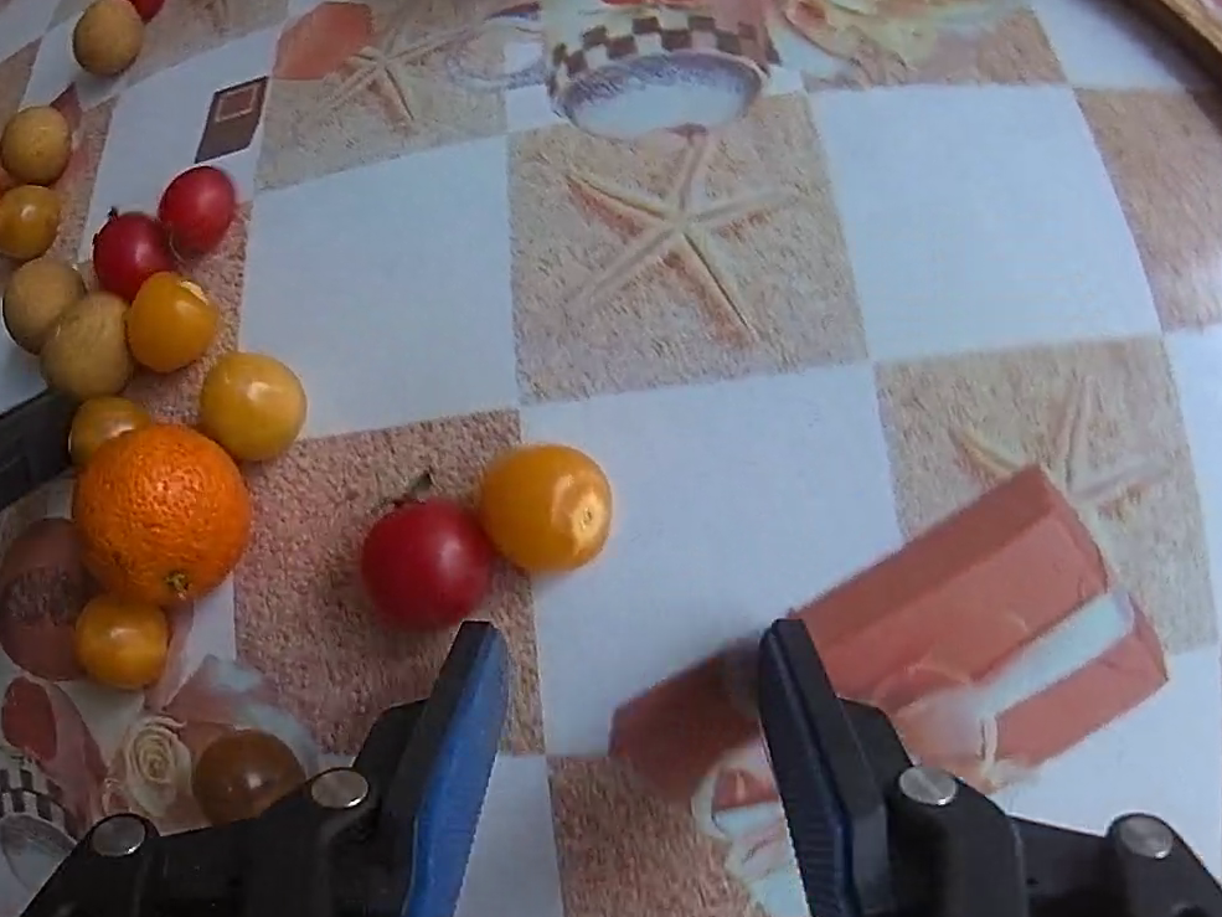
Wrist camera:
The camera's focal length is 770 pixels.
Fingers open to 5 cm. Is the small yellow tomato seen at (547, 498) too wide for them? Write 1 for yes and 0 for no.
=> 0
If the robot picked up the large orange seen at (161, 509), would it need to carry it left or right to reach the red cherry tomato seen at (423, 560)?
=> right
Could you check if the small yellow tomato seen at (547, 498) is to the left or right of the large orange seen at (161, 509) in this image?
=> right
